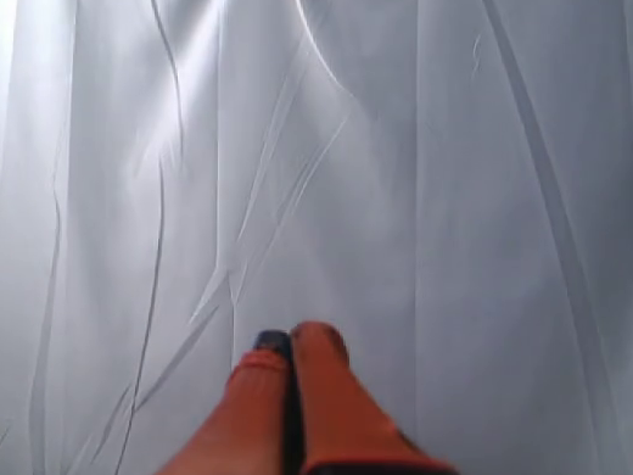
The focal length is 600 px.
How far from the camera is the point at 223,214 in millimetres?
844

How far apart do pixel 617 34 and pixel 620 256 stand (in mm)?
269

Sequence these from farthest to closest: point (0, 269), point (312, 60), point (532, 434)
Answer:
point (0, 269) → point (312, 60) → point (532, 434)

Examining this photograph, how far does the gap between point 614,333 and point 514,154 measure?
0.799ft

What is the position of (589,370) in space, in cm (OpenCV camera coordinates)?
(32.6, 15.9, 74.9)

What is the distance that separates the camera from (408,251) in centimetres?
79.3

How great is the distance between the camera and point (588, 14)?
0.75 metres

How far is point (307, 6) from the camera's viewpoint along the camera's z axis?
827 mm

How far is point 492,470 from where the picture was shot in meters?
0.76

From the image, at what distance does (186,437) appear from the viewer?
0.85m

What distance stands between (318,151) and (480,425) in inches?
15.97

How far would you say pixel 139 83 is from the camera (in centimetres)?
87.5

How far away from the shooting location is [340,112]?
814 millimetres

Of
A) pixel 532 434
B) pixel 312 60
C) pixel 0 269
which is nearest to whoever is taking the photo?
pixel 532 434

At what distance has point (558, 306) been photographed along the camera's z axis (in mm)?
760

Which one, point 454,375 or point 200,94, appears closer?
point 454,375

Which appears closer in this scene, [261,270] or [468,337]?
[468,337]

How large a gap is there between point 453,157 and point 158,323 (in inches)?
18.48

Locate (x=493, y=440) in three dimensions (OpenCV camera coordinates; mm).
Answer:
(216, 248, 765)

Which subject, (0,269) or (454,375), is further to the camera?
(0,269)

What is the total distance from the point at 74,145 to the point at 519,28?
64.5 centimetres

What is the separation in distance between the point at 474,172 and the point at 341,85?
211 millimetres

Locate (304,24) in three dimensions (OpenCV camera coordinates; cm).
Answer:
(-1.6, -29.6, 82.7)
